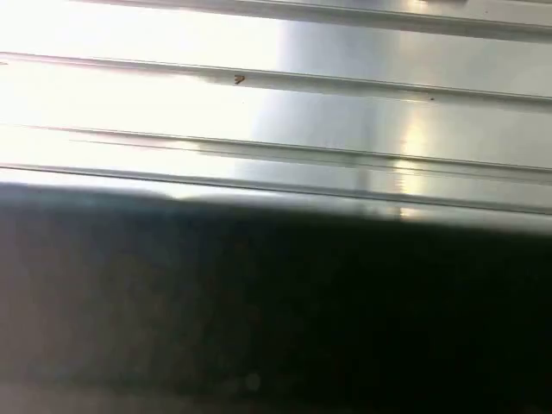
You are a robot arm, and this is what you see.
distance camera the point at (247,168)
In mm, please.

About 197mm.

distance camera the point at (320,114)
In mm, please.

About 197mm.

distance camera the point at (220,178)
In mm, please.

About 196mm.

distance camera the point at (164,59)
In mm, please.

About 195mm.

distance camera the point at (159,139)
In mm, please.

About 198mm.

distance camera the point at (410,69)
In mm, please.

About 195mm.

